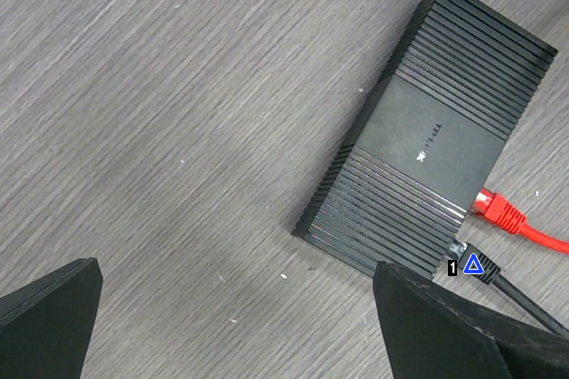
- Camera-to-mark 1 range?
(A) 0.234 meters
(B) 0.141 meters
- A
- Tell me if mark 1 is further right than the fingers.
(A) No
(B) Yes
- B
